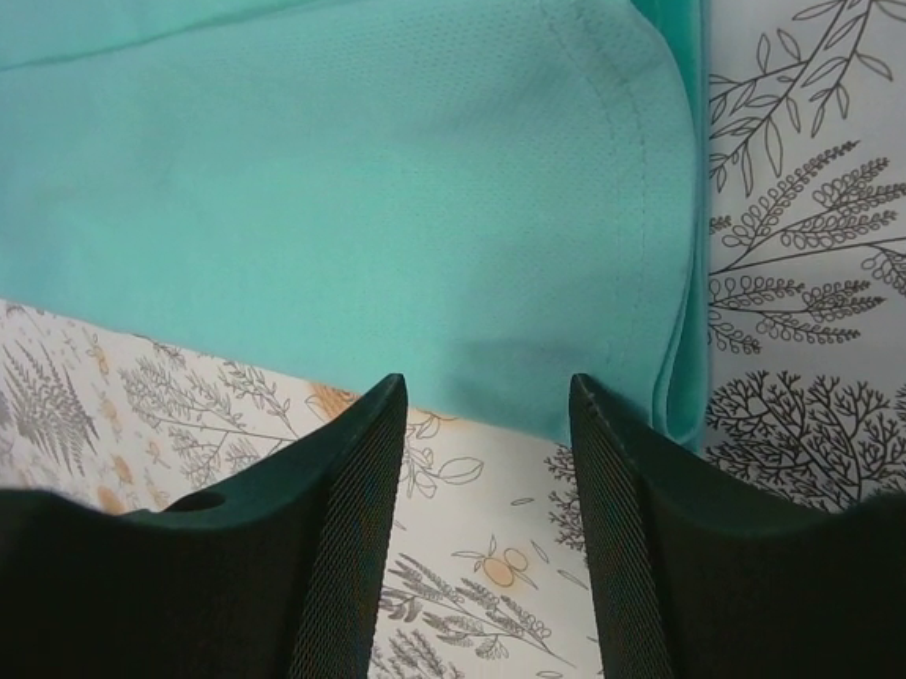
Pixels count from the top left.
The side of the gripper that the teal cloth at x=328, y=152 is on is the left.
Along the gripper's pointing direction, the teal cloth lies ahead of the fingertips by 2.6 inches.
